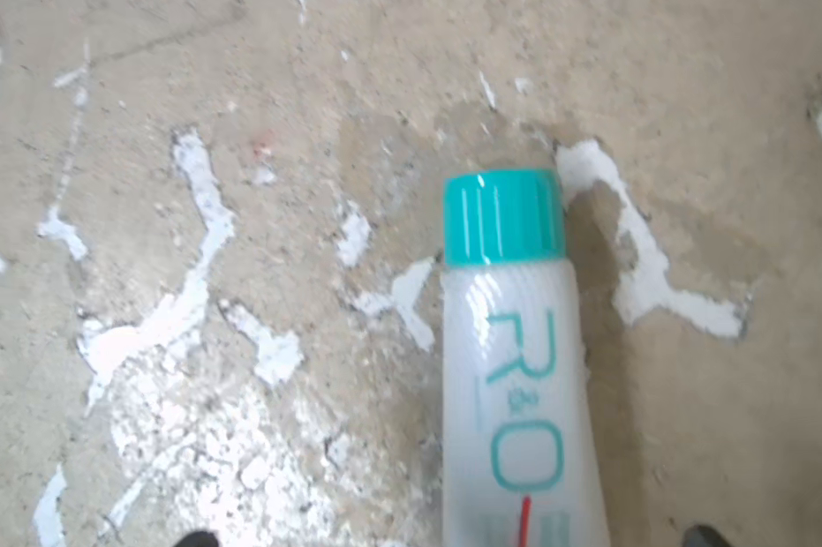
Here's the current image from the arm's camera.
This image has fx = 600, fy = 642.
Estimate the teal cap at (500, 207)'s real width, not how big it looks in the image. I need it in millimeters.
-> 26 millimeters
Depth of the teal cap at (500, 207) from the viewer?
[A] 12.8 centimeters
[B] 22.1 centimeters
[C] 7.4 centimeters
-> A
